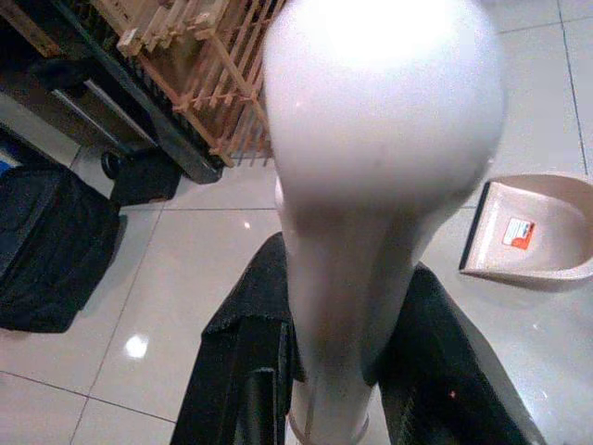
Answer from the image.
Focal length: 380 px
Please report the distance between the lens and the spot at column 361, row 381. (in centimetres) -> 7.4
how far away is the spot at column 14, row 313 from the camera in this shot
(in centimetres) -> 98.9
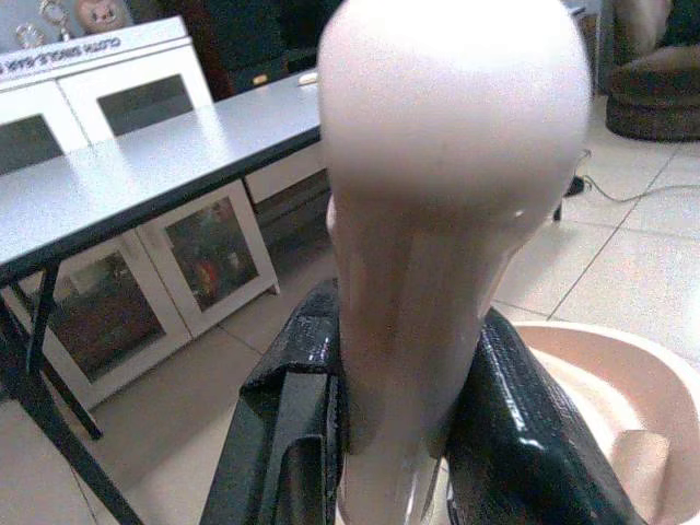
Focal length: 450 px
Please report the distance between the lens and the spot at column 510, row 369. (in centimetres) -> 6.3
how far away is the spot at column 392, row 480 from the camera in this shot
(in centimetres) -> 8.1
